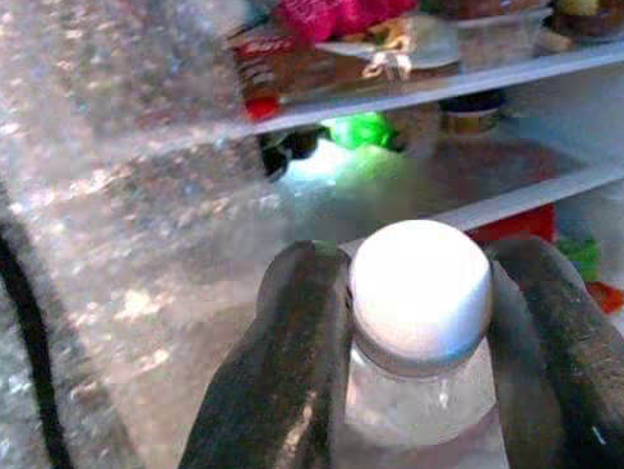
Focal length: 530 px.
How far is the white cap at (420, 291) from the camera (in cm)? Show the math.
Real size ≈ 2.7 cm
Edge pixels: (420, 221), (420, 375)
Apparent size = 375 − 221 = 154 px
Distance from the camera = focal length × real size ÷ apparent size = 530 × 2.7 ÷ 154 = 9.3 cm
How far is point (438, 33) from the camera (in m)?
0.41
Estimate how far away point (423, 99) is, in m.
0.44
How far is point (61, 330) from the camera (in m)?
0.27
